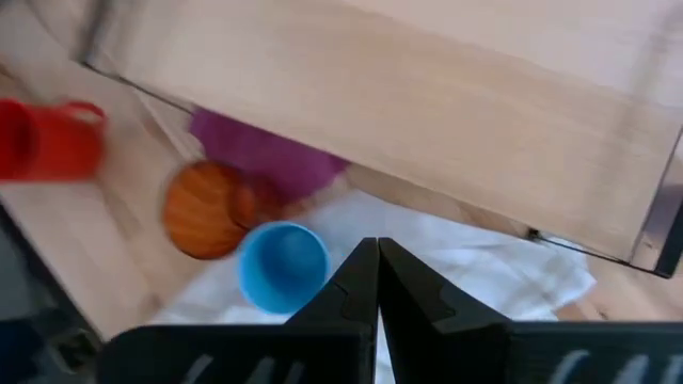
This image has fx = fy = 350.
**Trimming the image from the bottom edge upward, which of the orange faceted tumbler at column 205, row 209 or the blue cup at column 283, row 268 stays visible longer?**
The orange faceted tumbler

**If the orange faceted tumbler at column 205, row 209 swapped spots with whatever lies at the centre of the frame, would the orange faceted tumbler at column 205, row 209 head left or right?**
Right

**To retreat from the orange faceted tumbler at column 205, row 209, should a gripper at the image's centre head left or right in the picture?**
Right

